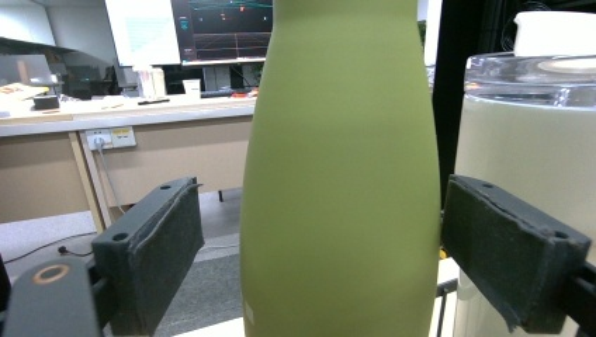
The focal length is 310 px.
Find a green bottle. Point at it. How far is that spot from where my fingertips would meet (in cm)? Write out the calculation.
Where the fingertips would meet: pixel (323, 189), depth ≈ 11.4 cm
Green bottle: pixel (340, 216), depth ≈ 7.7 cm
Ahead = object depth − fingertip depth = 7.7 − 11.4 = -3.7 cm
Right of the fingertips ≈ 0.1 cm
Down from the fingertips ≈ 0.5 cm
Total distance = √(ahead² + right² + down²) = √((-3.7)² + 0.1² + 0.5²) = 3.7 cm
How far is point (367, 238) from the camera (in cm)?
7.8
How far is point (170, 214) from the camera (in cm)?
8.0
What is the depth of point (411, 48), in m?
0.08
